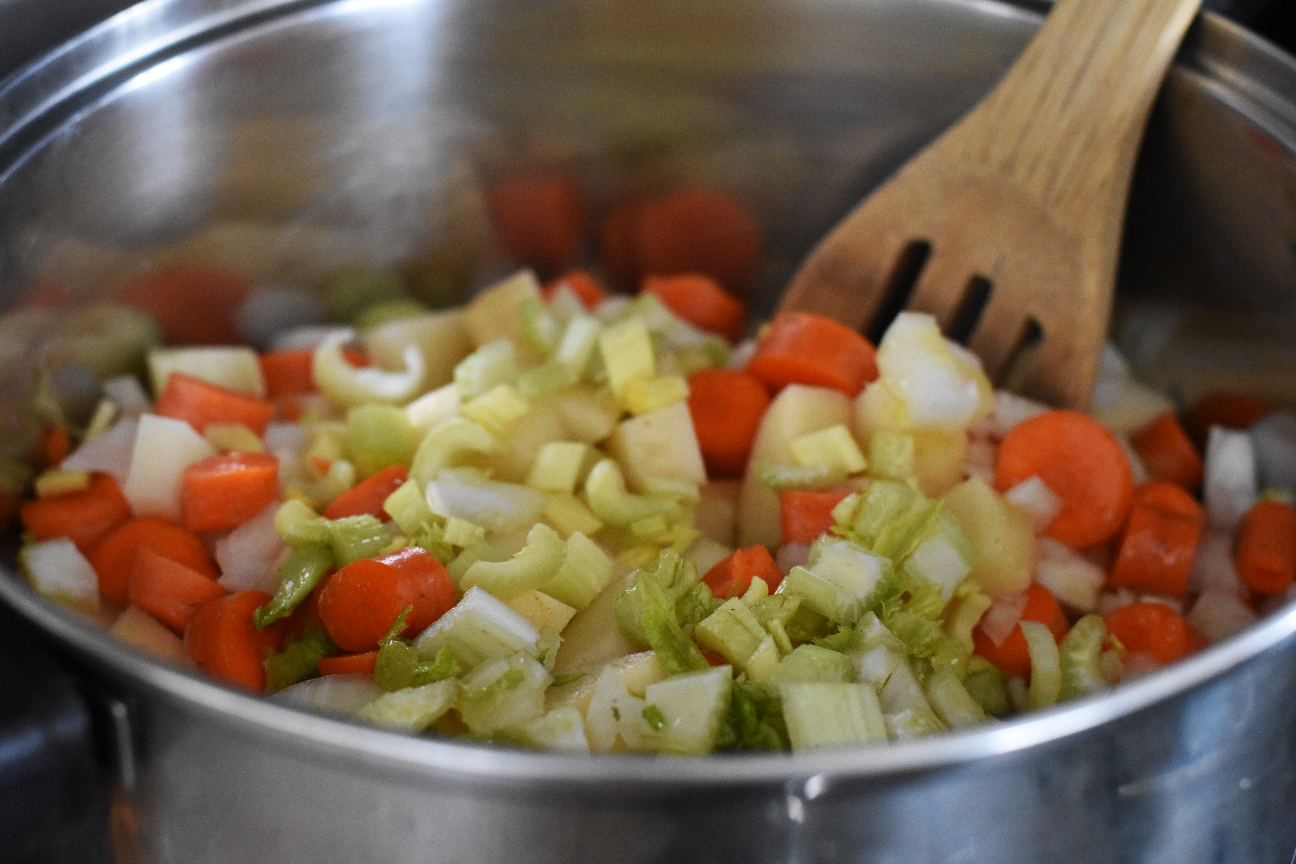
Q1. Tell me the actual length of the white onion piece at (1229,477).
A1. 19mm

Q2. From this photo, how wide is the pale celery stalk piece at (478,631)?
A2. 12mm

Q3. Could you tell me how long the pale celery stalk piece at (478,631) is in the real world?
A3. 19mm

